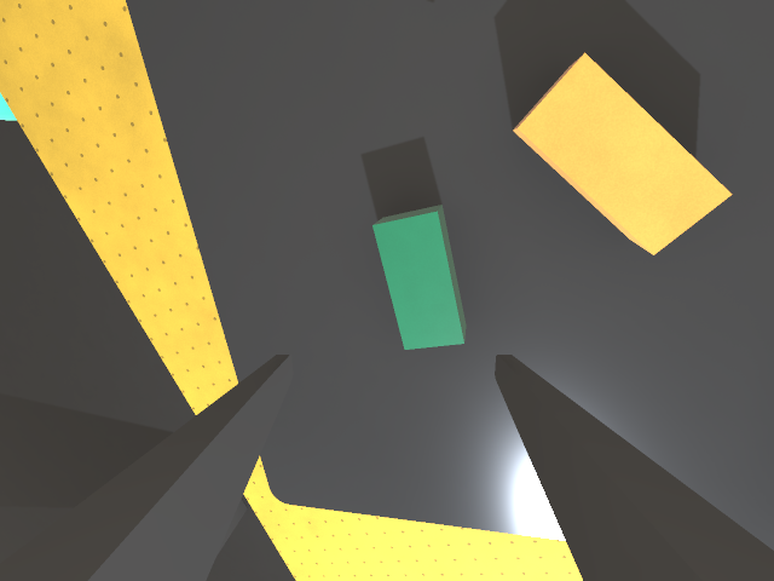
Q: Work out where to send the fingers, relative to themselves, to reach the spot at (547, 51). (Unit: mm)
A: The move is 67 millimetres right, 118 millimetres up and 65 millimetres forward.
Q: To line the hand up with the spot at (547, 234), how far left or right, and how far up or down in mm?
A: Move 78 millimetres right and 38 millimetres up to align with the spot at (547, 234).
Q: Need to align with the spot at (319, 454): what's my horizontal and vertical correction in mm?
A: Go 55 millimetres left and 133 millimetres down.
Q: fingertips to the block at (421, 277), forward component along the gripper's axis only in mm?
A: Something like 67 millimetres.
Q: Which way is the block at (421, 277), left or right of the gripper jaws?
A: Looks like right.
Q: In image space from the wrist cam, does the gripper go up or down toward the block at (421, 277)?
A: Go up to aim at the block at (421, 277).
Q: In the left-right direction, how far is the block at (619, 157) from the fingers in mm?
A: Looks like 88 millimetres right.
